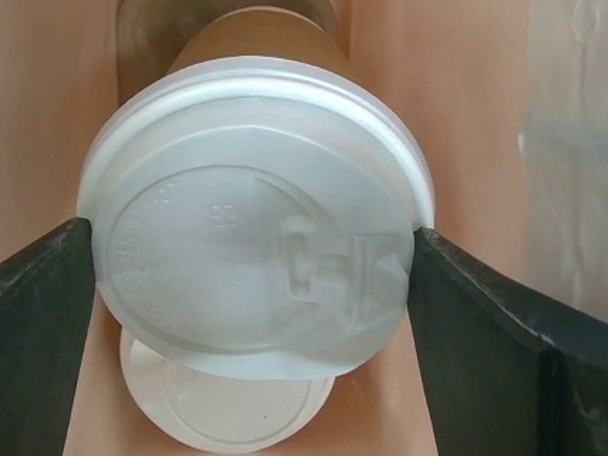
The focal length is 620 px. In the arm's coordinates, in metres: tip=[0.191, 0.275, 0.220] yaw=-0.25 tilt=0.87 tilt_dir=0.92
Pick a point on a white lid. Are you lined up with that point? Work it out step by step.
White lid: pixel (255, 197)
Spot straight below the gripper: (250, 237)
Gap right in the picture ≈ -0.005 m
Gap up in the picture ≈ 0.012 m
Picture right, in the arm's axes = (cos(yaw), sin(yaw)) = (cos(-0.25), sin(-0.25)) = (0.969, -0.247)
Picture up, in the arm's axes = (-sin(yaw), cos(yaw)) = (0.247, 0.969)
Move = gap right × picture right + gap up × picture up = -0.005 × (0.969, -0.247) + 0.012 × (0.247, 0.969) = (-0.002, 0.013) m
Goal = tip + move = (0.191, 0.275) + (-0.002, 0.013) = (0.189, 0.288) m
Length of the move = √((-0.002)² + 0.013²) = 0.013 m
Lined up (within 0.02 m)? 0.013 < 0.02, so yes
